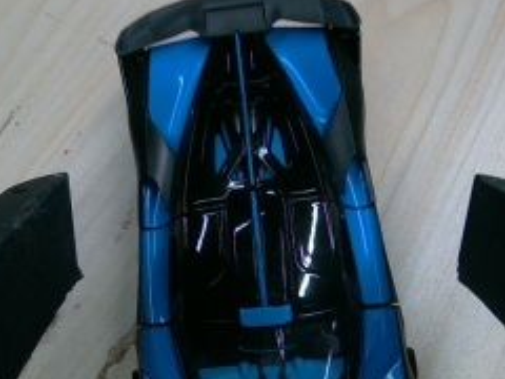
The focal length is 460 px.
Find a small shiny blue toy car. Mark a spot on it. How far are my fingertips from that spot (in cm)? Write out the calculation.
Where the fingertips would meet: at (266, 194), depth: about 11.4 cm
Small shiny blue toy car: at (272, 325), depth: about 10.4 cm
Forward = object depth - fingertip depth = 10.4 - 11.4 = -1.0 cm
Right of the fingertips: about 0.1 cm
Down from the fingertips: about 2.9 cm
Straight-line distance = sqrt(forward^2 + right^2 + down^2) = sqrt((-1.0)^2 + 0.1^2 + 2.9^2) = 3.1 cm
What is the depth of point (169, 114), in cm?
11.9
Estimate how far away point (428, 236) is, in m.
0.137
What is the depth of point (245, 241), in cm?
10.9
